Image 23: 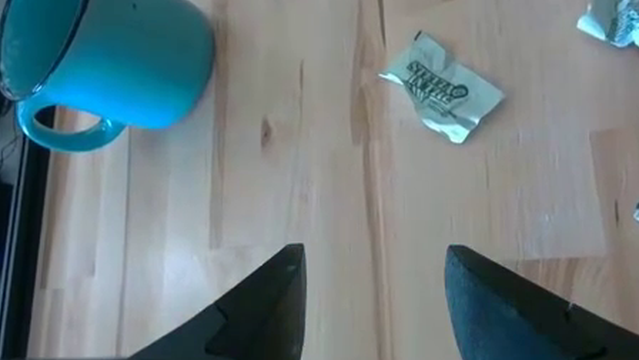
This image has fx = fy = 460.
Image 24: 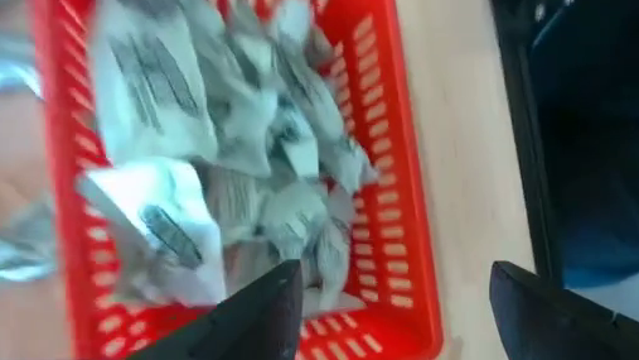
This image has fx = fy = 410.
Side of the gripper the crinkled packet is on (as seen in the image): left
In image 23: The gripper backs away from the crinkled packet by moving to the left.
